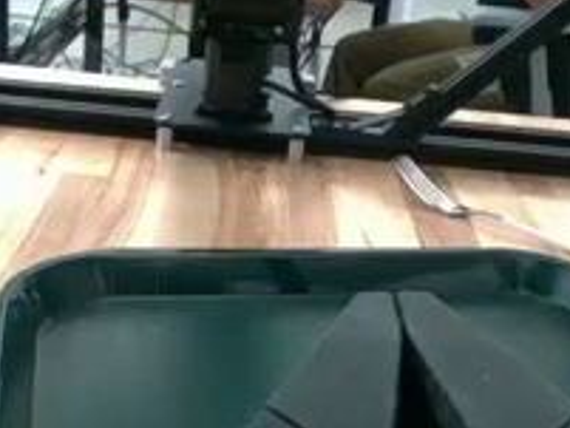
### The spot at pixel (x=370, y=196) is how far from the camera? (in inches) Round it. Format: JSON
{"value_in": 28}

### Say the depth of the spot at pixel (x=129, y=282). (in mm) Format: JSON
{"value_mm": 515}

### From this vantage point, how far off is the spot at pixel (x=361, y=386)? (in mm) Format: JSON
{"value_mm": 79}

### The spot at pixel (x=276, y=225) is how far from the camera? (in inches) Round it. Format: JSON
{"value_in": 25}

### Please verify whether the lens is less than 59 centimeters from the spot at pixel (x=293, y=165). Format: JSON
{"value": false}

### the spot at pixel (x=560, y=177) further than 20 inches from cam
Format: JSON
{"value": true}

